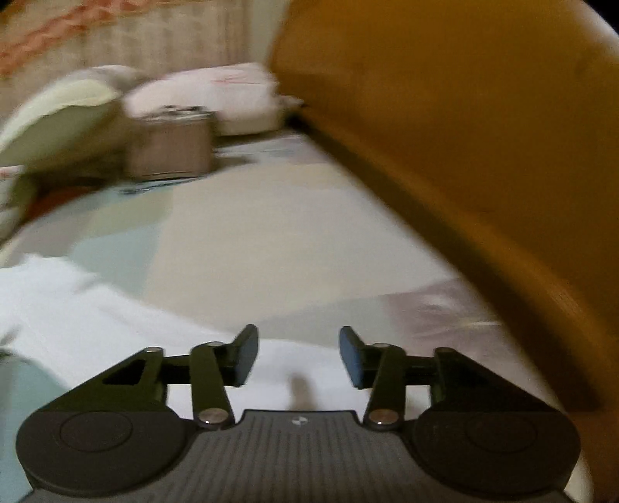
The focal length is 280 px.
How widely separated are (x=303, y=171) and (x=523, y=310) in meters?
0.432

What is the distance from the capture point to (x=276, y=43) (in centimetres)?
109.4

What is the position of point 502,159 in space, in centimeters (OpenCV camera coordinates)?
(18.3, -9.6, 19.9)

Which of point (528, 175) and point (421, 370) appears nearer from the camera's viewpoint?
point (421, 370)

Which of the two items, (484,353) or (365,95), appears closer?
(484,353)

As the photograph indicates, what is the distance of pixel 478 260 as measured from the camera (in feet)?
0.792

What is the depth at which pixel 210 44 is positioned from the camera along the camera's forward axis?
168.1 cm

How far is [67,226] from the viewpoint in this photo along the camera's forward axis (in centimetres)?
42.5

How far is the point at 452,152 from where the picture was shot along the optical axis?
262 millimetres

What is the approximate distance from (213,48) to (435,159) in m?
2.279

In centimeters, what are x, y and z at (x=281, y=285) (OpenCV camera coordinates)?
(-1.8, 2.0, 28.6)

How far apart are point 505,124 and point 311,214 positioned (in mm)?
274

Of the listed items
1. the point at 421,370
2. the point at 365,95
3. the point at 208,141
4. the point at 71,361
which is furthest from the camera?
the point at 208,141

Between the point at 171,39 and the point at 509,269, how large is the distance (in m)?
2.504

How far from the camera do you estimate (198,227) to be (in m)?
0.382

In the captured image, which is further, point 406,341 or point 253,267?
point 253,267

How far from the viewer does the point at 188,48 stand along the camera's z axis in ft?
5.418

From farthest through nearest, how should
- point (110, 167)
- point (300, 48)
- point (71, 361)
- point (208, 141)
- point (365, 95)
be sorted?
point (300, 48)
point (110, 167)
point (208, 141)
point (365, 95)
point (71, 361)

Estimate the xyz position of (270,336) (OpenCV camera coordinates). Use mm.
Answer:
(-24, 59, 236)

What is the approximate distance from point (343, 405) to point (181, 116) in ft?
1.847

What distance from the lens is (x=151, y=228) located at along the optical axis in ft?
1.280

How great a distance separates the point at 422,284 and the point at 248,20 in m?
2.462

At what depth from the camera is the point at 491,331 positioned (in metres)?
0.216
